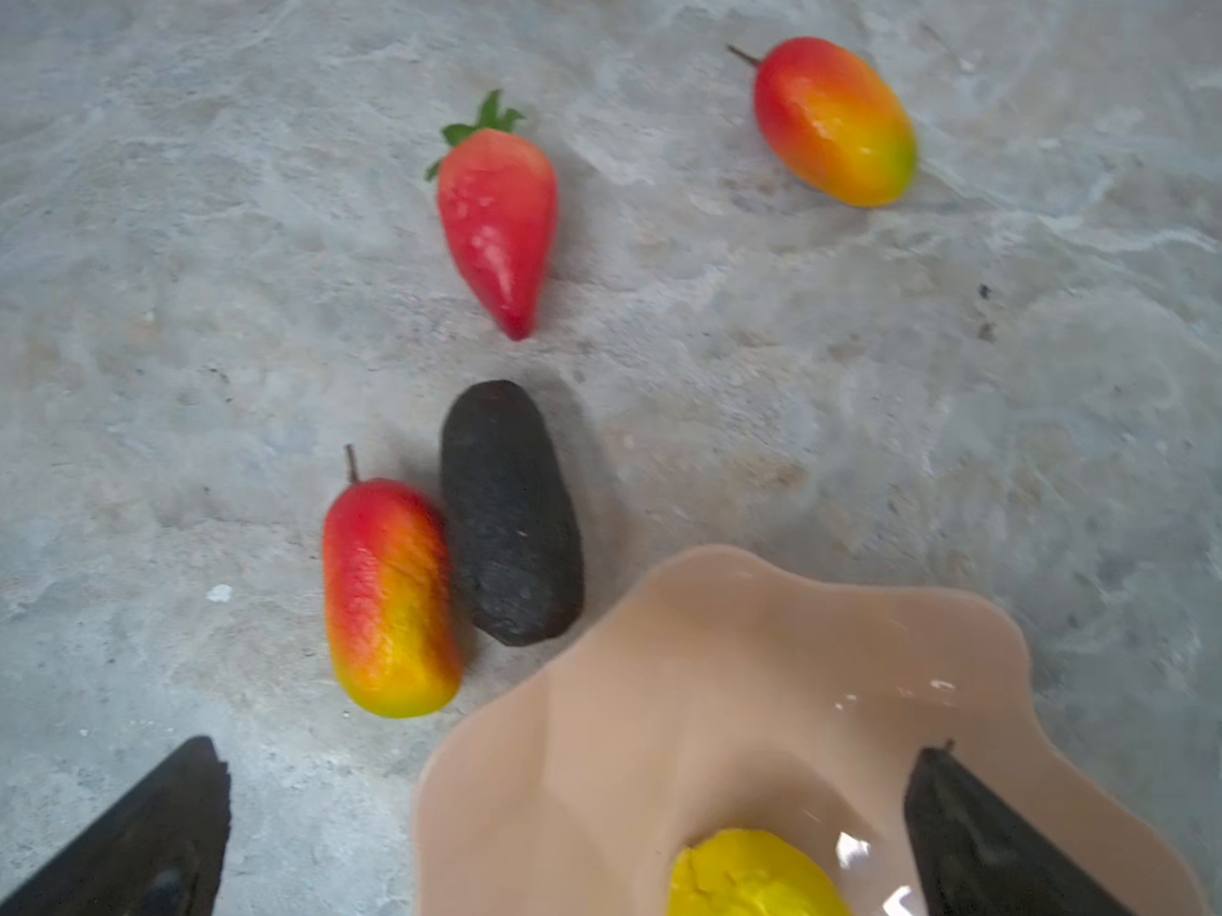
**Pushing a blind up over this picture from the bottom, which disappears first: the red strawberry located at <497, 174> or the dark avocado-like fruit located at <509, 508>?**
The dark avocado-like fruit.

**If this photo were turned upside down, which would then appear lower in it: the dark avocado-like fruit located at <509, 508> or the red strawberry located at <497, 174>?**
The red strawberry.

